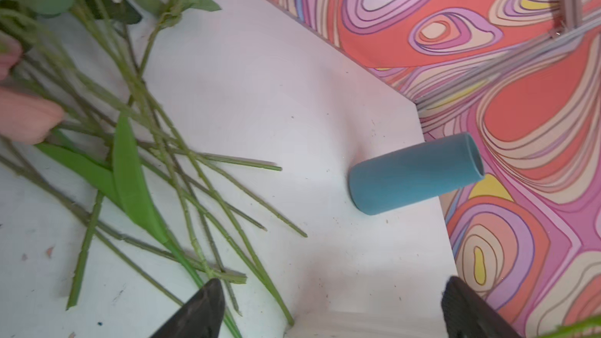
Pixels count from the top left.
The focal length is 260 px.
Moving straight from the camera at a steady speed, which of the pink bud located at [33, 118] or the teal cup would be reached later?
The teal cup

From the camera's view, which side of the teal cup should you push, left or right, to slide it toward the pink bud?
Right

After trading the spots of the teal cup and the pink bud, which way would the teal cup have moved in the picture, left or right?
Left

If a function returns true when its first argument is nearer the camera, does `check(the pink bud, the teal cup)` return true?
Yes

